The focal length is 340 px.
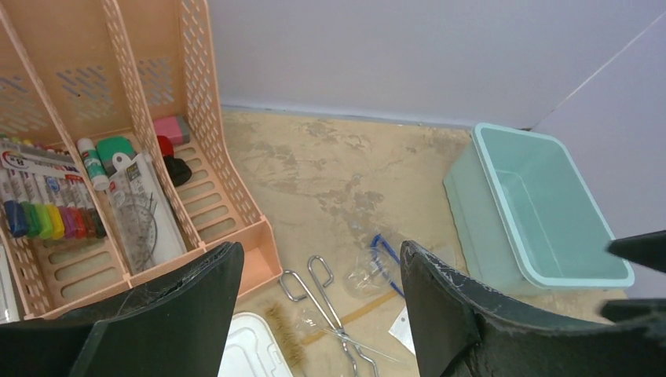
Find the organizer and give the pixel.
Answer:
(251,256)

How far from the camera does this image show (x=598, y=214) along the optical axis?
1.875ft

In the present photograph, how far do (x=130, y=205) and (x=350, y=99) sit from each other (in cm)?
43.9

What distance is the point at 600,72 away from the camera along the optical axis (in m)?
0.761

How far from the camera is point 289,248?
514 millimetres

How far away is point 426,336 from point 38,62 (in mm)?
476

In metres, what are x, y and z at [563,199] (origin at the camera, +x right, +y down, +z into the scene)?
(0.426, 0.014, 0.631)

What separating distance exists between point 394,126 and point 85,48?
54.5cm

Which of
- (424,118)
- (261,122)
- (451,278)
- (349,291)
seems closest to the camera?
(451,278)

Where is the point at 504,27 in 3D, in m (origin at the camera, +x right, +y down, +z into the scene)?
(0.304, -0.300, 0.609)

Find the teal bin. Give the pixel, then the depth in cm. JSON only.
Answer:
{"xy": [542, 212], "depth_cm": 66.7}

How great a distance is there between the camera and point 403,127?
0.744 meters

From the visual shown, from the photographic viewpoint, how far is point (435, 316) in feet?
0.319

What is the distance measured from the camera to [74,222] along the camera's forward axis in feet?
1.312

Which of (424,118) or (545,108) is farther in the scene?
(545,108)

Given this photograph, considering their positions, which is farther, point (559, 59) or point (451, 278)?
point (559, 59)

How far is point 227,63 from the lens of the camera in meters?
0.559

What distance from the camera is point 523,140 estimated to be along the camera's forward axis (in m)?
0.632

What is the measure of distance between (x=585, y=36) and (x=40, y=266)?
0.980m
